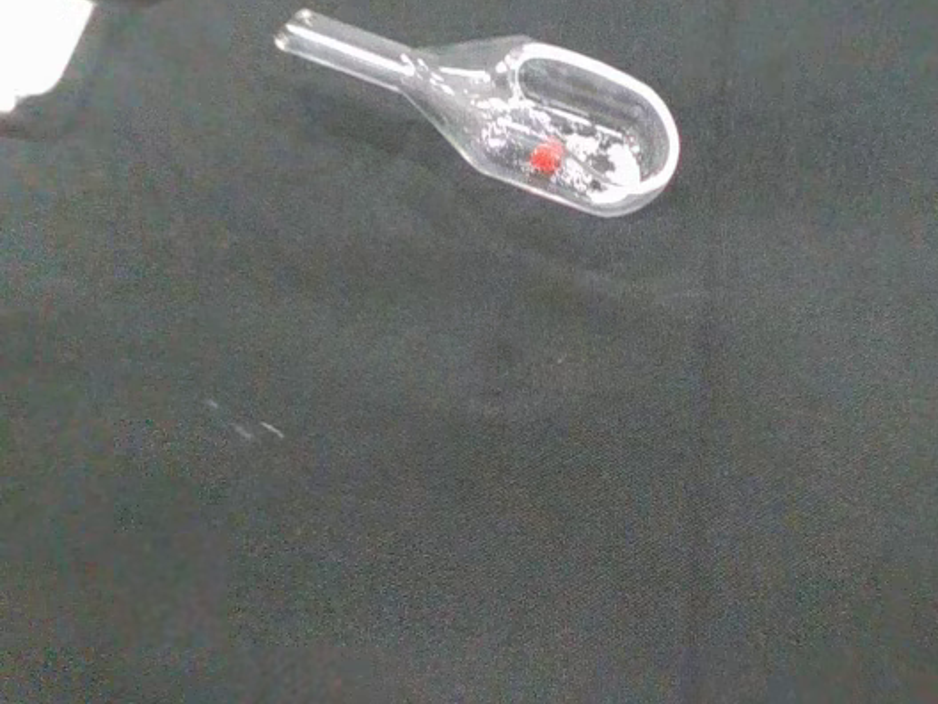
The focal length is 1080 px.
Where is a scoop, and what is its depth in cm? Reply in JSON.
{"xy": [517, 136], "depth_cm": 28.3}
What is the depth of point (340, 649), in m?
0.225
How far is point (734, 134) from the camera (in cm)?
30.4
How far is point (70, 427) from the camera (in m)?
0.239
